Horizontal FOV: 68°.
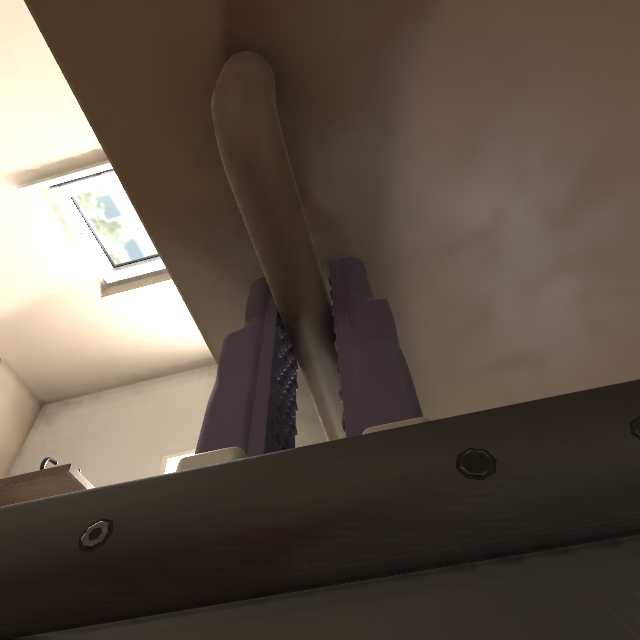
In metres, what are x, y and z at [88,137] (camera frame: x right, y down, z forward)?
(-1.002, -0.790, 2.052)

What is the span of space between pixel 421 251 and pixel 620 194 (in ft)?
0.213

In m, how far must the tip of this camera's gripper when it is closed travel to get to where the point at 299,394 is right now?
0.060

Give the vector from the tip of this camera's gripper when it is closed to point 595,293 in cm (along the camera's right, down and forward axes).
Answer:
(10.5, -0.1, 2.4)

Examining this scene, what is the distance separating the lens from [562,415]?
0.198 ft

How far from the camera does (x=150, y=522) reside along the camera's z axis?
0.063 m

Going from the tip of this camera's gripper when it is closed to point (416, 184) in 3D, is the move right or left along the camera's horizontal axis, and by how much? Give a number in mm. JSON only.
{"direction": "right", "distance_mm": 32}

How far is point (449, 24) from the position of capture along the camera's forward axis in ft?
0.391

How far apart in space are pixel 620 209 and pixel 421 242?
66mm

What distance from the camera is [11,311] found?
2563 millimetres

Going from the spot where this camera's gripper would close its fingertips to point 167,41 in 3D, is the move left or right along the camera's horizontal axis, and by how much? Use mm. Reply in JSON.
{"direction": "left", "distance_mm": 35}

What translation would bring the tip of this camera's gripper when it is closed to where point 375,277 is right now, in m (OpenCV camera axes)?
(0.022, -0.006, 0.012)

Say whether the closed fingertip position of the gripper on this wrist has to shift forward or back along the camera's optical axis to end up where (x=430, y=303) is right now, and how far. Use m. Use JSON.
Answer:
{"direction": "forward", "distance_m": 0.020}

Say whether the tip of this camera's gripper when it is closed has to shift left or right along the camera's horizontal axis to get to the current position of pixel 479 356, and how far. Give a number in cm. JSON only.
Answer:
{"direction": "right", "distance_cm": 6.7}

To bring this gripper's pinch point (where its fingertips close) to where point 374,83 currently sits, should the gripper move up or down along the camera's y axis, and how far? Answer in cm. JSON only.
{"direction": "up", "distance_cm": 5.4}

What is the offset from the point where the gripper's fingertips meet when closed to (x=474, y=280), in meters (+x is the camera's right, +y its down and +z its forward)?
(0.057, -0.006, 0.016)

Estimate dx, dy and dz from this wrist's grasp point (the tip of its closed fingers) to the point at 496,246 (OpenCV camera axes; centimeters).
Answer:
(6.2, -1.6, 0.8)

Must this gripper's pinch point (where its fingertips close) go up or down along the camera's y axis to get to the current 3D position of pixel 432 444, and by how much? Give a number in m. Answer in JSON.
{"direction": "down", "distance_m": 0.025}

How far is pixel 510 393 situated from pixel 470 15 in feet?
0.481

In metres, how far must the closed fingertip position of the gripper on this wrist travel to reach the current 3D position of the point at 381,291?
0.029
